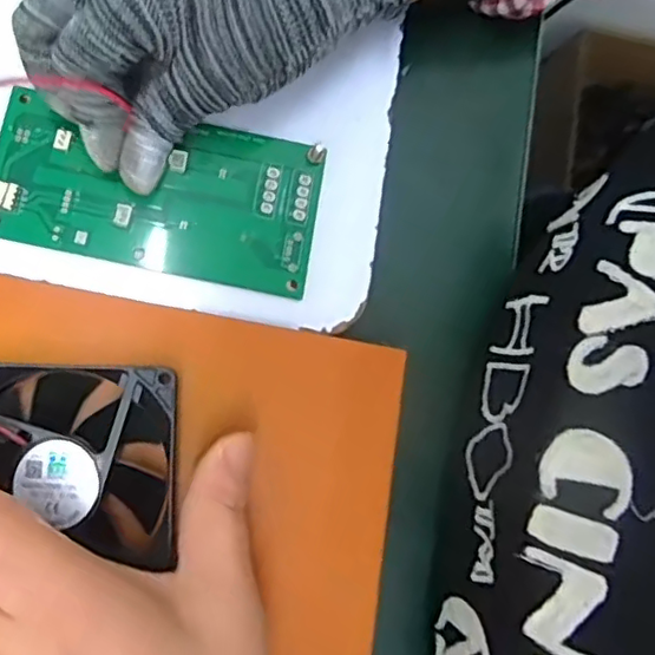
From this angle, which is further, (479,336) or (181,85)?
(479,336)

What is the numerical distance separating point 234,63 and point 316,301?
0.335 feet

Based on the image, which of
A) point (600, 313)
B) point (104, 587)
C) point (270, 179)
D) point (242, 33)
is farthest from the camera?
point (270, 179)

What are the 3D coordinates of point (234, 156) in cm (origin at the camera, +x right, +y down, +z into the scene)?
(-3.9, -7.2, 27.3)

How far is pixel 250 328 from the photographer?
0.27 m

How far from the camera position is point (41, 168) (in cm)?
25.4

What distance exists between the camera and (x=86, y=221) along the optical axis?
0.26 m

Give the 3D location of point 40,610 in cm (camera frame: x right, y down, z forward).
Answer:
(-7.5, 7.3, 17.5)

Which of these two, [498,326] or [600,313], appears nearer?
[600,313]

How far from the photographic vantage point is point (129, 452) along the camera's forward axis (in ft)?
0.81

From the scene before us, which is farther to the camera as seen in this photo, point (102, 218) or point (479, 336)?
point (479, 336)

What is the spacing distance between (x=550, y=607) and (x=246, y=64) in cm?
19.0

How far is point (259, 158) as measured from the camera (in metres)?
0.28

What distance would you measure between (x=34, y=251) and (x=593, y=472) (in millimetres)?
205

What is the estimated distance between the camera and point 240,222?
0.27 metres

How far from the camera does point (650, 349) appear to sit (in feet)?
0.73

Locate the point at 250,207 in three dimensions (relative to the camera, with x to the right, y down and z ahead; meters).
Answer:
(-0.033, -0.050, 0.273)

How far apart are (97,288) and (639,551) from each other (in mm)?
191

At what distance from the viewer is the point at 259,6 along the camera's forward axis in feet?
0.70

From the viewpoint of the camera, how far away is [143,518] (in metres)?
0.25

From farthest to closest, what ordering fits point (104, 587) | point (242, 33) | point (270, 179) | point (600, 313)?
point (270, 179), point (600, 313), point (242, 33), point (104, 587)

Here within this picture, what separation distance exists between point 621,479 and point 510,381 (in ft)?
0.17
